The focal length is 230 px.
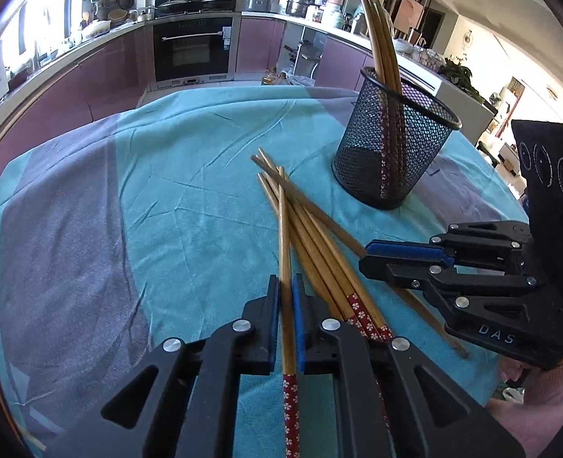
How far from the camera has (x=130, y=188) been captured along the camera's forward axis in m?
0.136

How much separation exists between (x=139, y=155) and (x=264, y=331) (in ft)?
0.550

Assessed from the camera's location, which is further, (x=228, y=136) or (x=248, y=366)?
(x=228, y=136)

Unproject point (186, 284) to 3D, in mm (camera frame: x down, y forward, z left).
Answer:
(30, 110, 50)

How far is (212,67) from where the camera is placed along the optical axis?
1.711 m

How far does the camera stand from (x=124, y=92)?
1065 millimetres

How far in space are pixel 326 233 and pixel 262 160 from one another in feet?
0.253

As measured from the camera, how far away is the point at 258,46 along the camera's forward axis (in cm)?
163.6

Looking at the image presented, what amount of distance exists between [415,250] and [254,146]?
0.147m

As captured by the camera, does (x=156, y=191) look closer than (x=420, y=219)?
Yes

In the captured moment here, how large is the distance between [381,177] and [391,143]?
0.091ft

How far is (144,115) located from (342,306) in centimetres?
25.1

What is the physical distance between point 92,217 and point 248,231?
0.114 meters

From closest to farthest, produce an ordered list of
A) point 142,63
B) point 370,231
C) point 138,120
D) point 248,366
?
point 248,366 < point 370,231 < point 138,120 < point 142,63

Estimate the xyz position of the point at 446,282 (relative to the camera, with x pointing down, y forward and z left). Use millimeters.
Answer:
(25, 82, -76)

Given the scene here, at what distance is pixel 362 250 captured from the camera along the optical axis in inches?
5.29

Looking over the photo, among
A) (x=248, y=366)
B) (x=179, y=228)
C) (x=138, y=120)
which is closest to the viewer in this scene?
(x=248, y=366)

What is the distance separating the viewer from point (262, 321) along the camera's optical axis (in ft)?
0.265

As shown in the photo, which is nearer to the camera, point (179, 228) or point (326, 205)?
point (179, 228)

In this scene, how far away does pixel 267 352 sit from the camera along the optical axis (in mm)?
66

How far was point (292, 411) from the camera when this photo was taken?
0.256ft

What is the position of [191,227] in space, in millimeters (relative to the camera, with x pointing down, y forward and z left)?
(-1, 129, 55)

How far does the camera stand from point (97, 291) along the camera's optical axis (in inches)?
3.68
